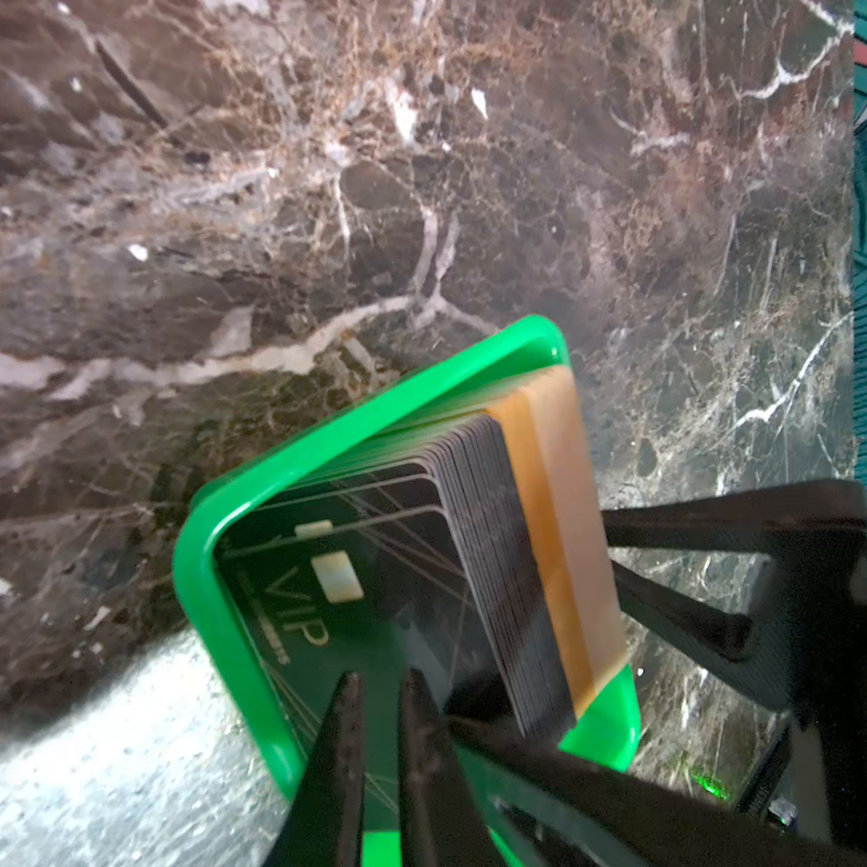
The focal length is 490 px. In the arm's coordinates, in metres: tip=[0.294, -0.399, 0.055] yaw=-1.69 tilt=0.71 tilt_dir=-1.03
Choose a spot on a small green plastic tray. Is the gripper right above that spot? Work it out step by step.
Small green plastic tray: at (528, 347)
Where the gripper would land: (327, 658)
Gap right in the image ≈ 0.040 m
Gap up in the image ≈ 0.065 m
Image right, in the arm's axes = (cos(yaw), sin(yaw)) = (cos(-1.69), sin(-1.69)) = (-0.119, -0.993)
Image up, in the arm's axes = (-sin(yaw), cos(yaw)) = (0.993, -0.119)
Move = gap right · image right + gap up · image up = 0.040 · (-0.119, -0.993) + 0.065 · (0.993, -0.119) = (0.060, -0.047) m
New position = tip + move = (0.294, -0.399) + (0.060, -0.047) = (0.354, -0.446) m
Distance to move = √(0.060² + (-0.047)²) = 0.076 m
Lined up (within 0.02 m)? 0.076 ≥ 0.02, so no
